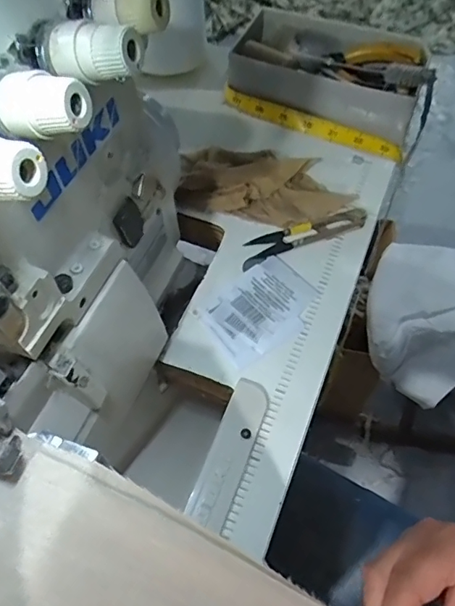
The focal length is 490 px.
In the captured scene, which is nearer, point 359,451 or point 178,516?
point 178,516

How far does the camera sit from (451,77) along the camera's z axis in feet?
6.378

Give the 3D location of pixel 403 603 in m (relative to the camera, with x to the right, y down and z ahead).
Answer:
(0.093, 0.159, 0.259)

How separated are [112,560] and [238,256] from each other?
0.247 meters

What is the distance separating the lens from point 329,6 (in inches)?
74.69

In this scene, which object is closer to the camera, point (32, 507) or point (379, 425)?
point (32, 507)

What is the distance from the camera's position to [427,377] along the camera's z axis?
0.838 metres

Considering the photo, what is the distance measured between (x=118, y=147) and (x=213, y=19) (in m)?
2.069

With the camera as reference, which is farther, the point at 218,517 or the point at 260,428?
the point at 260,428

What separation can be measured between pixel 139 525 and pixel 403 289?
2.750 feet

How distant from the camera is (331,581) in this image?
0.441m

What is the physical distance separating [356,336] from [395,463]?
1.152 ft

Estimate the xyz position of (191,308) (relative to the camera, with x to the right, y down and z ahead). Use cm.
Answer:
(-2.7, 0.4, 36.8)

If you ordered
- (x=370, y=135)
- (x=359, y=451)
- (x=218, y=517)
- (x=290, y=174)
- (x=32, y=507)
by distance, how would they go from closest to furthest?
1. (x=32, y=507)
2. (x=218, y=517)
3. (x=290, y=174)
4. (x=370, y=135)
5. (x=359, y=451)

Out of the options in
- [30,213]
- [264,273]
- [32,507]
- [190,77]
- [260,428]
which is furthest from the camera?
[190,77]

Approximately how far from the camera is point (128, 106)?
10.76 inches

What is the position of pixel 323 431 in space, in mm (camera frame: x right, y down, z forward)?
(215, 287, 1102)

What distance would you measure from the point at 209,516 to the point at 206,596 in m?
0.069

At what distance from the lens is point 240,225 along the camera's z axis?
42.0cm

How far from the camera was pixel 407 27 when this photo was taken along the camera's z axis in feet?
6.471

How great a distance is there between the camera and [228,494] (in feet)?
0.966

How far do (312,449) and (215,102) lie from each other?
2.637 ft

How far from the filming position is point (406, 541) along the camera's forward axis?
0.934ft
